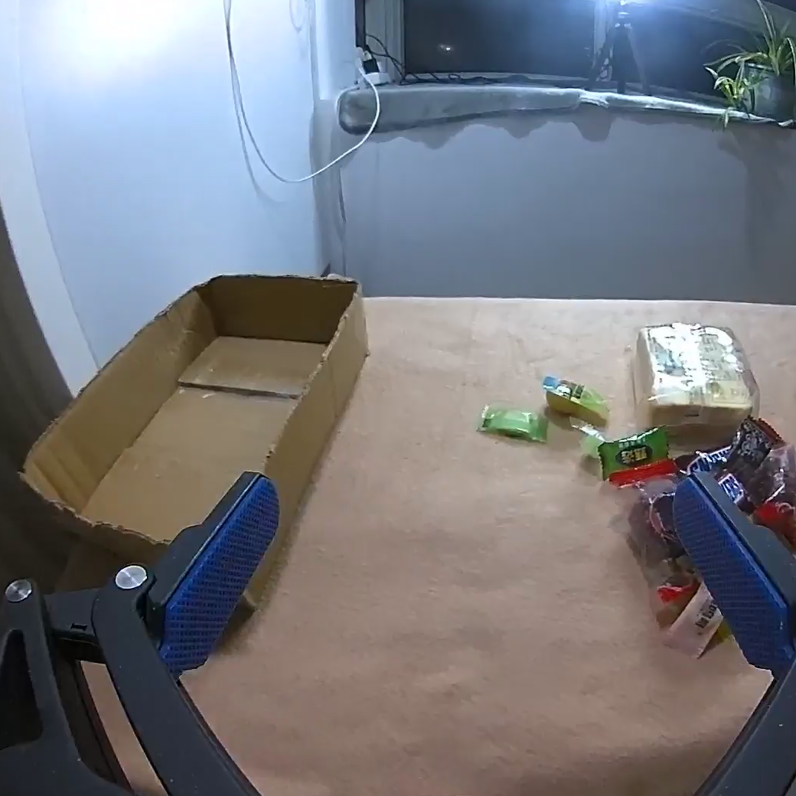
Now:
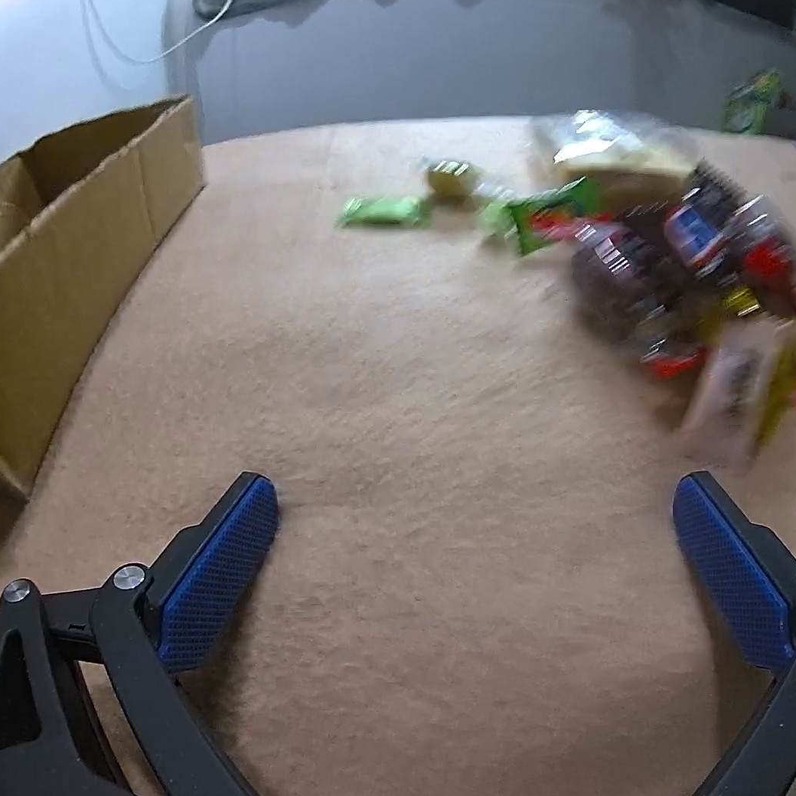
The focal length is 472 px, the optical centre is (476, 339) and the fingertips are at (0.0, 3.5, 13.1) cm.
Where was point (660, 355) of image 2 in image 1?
[668, 586]
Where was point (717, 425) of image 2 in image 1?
[689, 630]
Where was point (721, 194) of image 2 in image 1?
[758, 443]
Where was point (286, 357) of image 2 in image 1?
[439, 548]
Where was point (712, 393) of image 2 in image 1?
[691, 612]
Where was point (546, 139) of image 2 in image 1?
[644, 361]
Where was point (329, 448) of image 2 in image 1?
[471, 613]
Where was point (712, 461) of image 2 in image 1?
[681, 649]
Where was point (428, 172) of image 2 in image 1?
[546, 391]
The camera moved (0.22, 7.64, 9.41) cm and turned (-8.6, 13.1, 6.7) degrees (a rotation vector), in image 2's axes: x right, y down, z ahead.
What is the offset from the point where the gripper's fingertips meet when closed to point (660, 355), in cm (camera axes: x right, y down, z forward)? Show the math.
In image 1: (668, 586)
Lens distortion: too large to triangulate
Depth ~ 13.5 cm
Right of the camera ~ 5.5 cm
Down from the camera ~ 0.5 cm
From the fingertips = (right, down, depth) - fingertips = (5.5, 0.5, 13.5) - (0.0, 3.5, 13.1) = (5.5, -3.0, 0.4) cm
If I closed now, would that point be between the fingertips? no
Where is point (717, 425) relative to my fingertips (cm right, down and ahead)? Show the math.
In image 1: (689, 630)
Lens distortion: too large to triangulate
Depth ~ 12.5 cm
Right of the camera ~ 7.1 cm
Down from the camera ~ 2.6 cm
From the fingertips = (right, down, depth) - fingertips = (7.1, 2.6, 12.5) - (0.0, 3.5, 13.1) = (7.1, -0.9, -0.6) cm
If I closed now, would that point be between the fingertips? no
